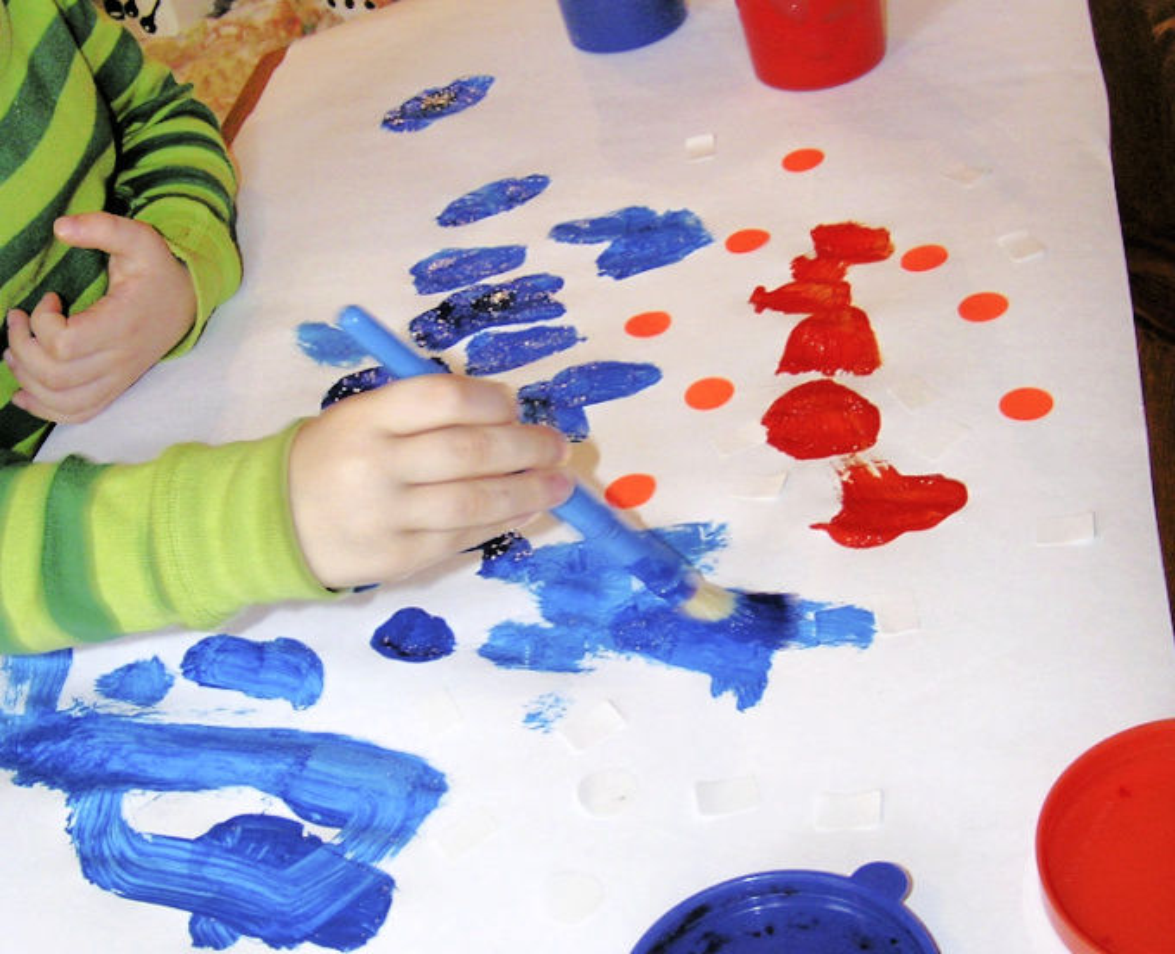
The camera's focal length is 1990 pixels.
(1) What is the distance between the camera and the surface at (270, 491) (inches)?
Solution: 25.6 inches or so.
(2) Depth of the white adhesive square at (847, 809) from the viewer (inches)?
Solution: 23.5 inches.
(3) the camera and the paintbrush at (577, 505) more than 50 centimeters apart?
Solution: yes
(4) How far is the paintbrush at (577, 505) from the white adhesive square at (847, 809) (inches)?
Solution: Looks like 5.3 inches.
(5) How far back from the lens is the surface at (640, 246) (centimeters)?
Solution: I'd say 83.2 centimeters.
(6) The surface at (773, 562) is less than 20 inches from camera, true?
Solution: no
